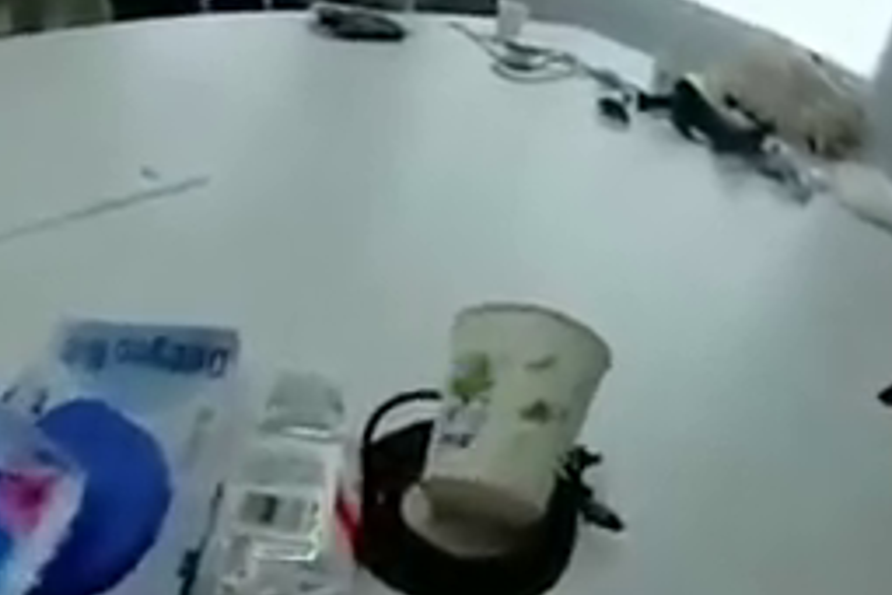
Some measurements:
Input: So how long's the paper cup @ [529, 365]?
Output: Somewhere around 9.3 cm.
